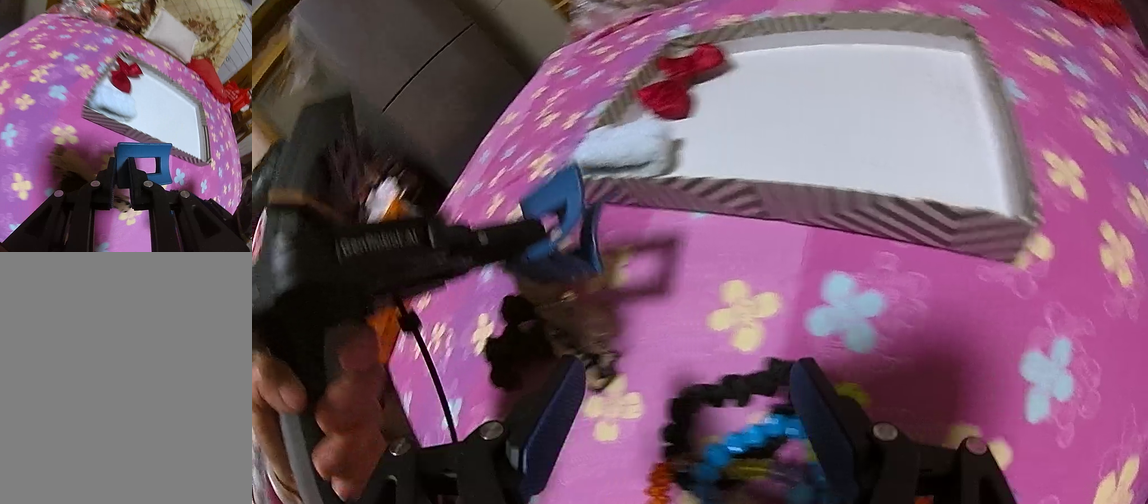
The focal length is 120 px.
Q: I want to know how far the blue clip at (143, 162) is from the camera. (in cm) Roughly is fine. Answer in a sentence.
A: The blue clip at (143, 162) appears at a camera distance of 21 centimetres.
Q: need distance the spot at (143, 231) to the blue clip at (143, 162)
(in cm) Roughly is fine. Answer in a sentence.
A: Measured point to point, the spot at (143, 231) and the blue clip at (143, 162) are 14 centimetres apart.
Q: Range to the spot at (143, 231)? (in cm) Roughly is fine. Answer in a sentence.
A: From the lens, the spot at (143, 231) is about 15 centimetres away.
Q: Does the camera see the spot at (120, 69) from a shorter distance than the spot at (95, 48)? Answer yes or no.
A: yes
